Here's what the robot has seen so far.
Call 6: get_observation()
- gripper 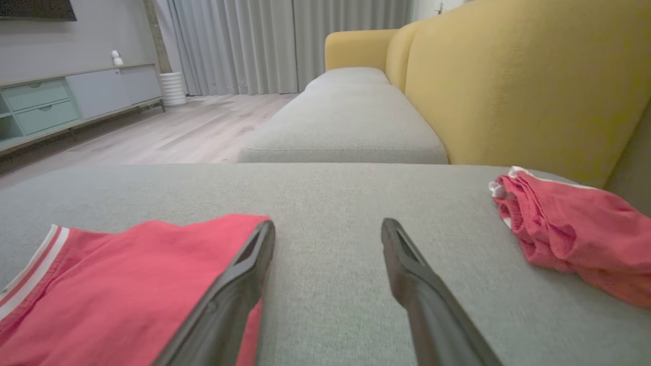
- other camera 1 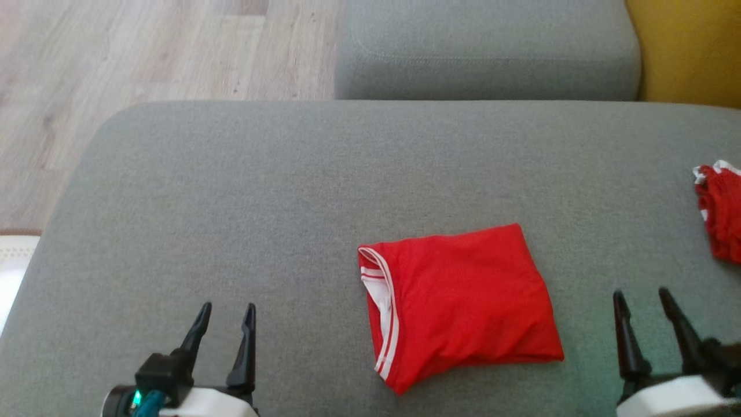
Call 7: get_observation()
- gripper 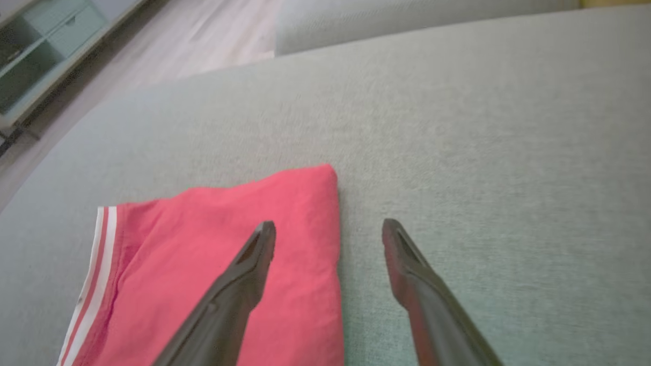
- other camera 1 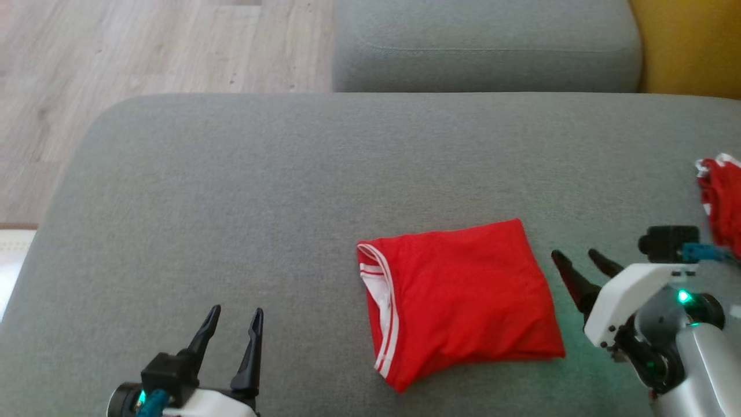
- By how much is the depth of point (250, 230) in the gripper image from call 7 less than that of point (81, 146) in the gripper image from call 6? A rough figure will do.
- 1812 millimeters
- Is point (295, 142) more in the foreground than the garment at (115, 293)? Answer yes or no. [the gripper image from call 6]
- no
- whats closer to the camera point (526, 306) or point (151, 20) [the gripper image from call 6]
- point (526, 306)
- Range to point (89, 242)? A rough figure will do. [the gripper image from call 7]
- 272 millimeters
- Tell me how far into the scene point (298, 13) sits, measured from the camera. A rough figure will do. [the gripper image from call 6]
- 3479 millimeters
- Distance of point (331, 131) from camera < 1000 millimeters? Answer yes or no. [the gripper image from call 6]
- yes
